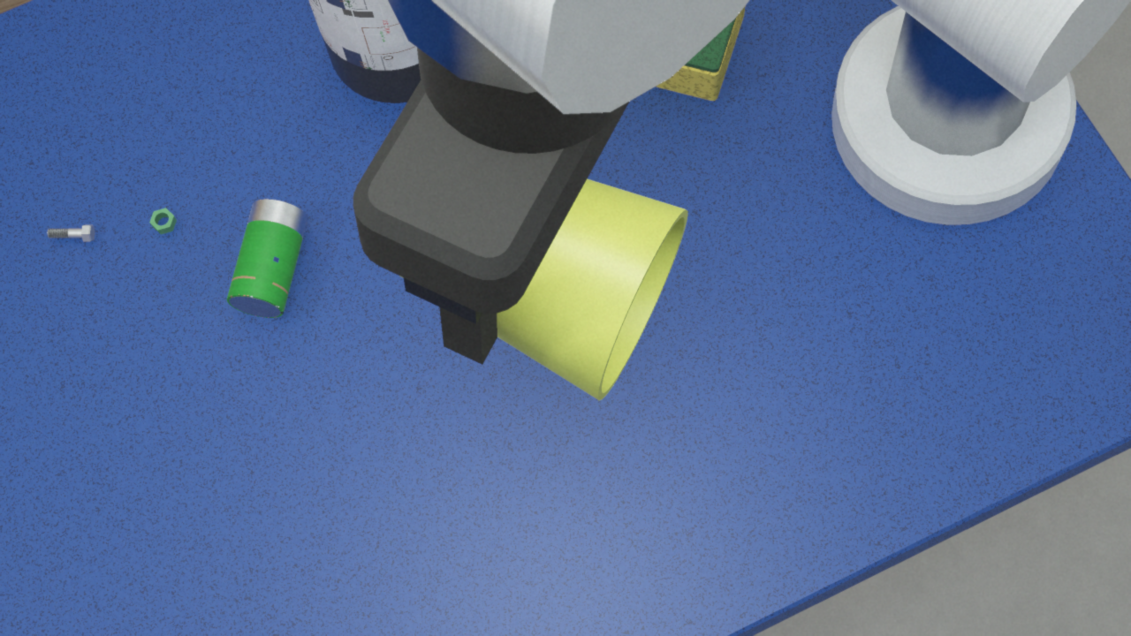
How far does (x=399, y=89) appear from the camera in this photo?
1.011 m

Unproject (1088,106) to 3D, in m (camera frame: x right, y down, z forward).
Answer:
(0.521, -0.211, 1.681)

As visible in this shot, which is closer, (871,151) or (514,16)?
(514,16)

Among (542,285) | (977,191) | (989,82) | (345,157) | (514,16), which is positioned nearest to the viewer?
(514,16)

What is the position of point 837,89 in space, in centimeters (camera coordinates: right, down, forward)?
(15.8, -13.3, 97.8)

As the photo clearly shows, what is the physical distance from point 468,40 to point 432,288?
0.333 ft

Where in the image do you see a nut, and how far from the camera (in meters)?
[160,215], 1.003 meters

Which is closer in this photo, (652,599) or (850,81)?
(652,599)

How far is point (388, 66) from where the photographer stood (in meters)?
0.985

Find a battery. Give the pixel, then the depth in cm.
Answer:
(267,259), 95.7 cm

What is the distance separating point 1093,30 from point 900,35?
0.112 meters

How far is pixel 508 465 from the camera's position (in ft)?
3.078

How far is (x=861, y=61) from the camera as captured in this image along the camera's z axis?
98.0 cm

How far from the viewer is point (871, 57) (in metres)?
0.980

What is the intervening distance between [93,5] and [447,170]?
2.144 feet

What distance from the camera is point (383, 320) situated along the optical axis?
3.197 ft

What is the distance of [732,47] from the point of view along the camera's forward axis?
101.5 cm

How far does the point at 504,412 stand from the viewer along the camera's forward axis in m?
0.950
